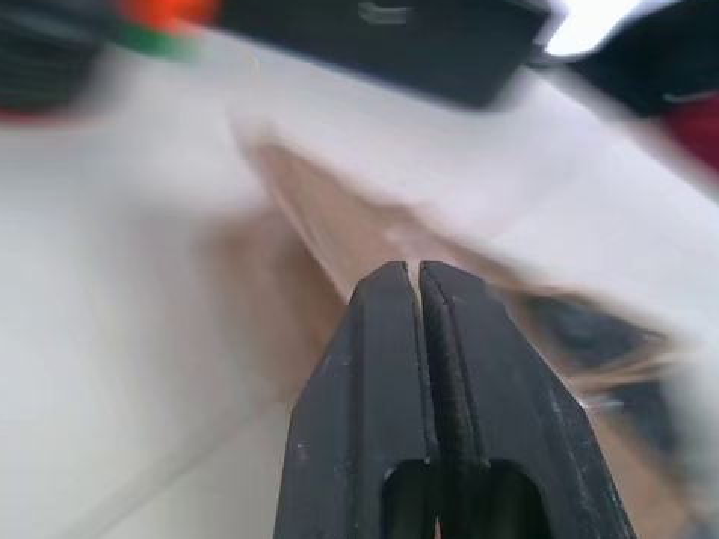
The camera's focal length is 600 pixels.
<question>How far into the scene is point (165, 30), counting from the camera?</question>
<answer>Approximately 36.8 centimeters.</answer>
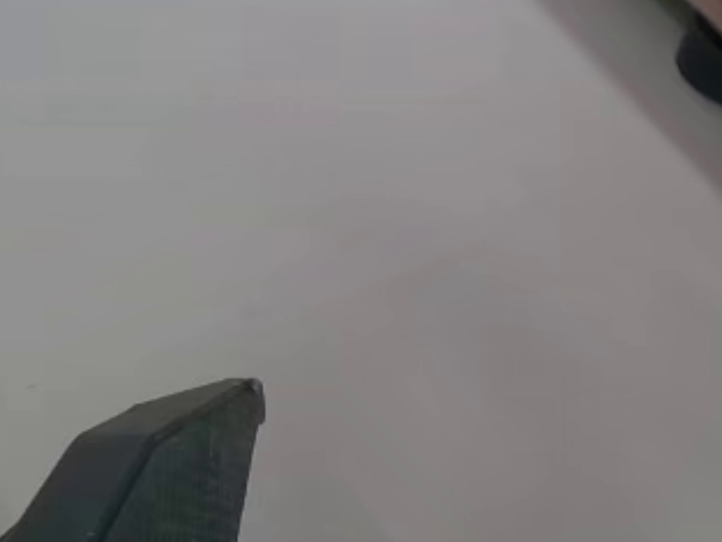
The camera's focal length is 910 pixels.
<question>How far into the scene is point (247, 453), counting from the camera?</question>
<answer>Approximately 10.1 centimeters.</answer>
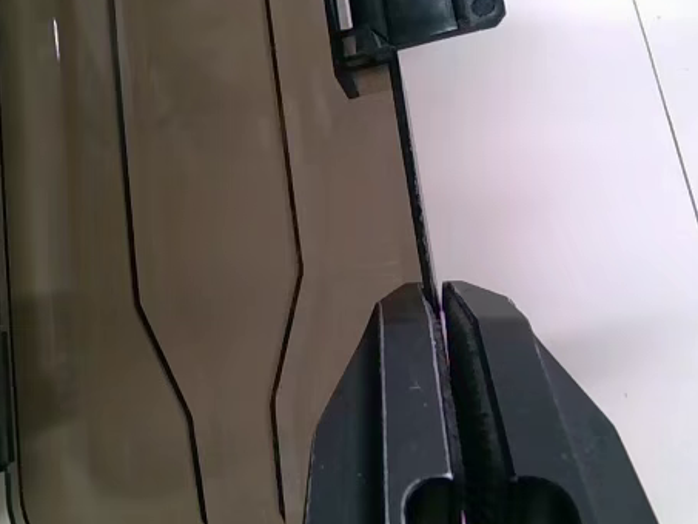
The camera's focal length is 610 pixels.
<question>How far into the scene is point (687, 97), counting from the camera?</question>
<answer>Approximately 23.9 centimeters.</answer>
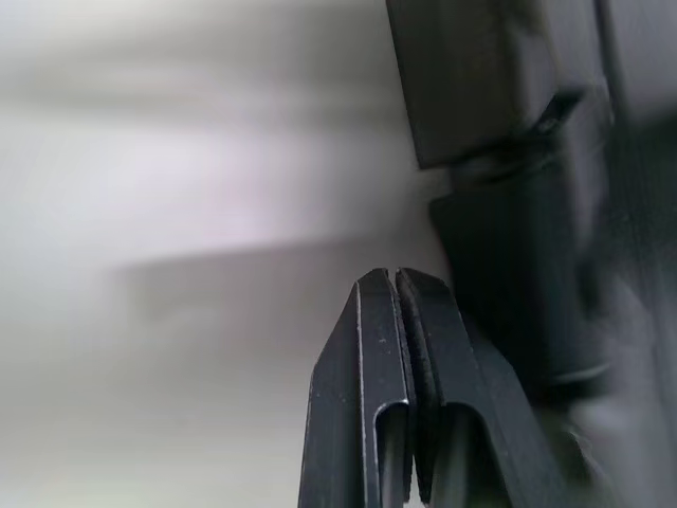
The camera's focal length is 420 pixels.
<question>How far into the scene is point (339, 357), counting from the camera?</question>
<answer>Approximately 6.8 centimeters.</answer>
